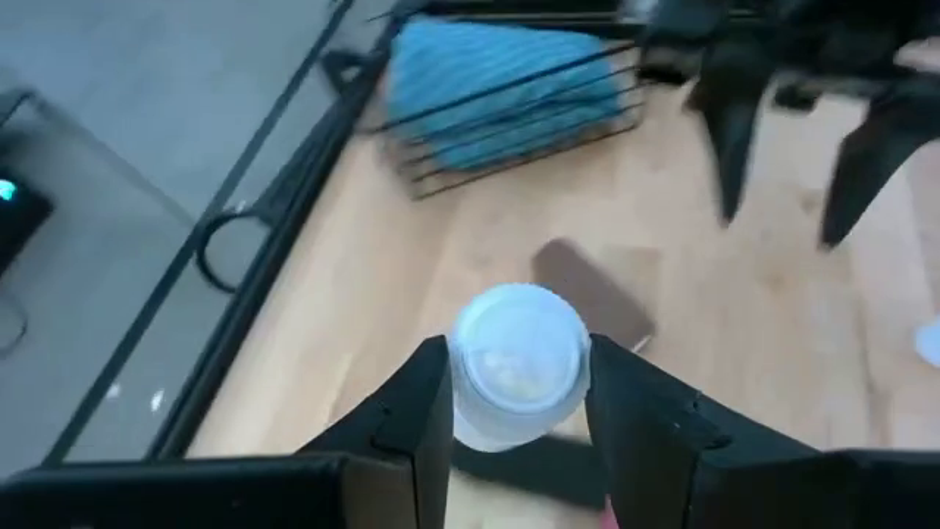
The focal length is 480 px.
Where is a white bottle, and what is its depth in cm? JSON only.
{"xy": [517, 365], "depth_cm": 9.7}
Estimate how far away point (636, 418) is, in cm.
7.6
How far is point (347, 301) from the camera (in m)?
0.429
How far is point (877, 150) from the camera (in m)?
0.217
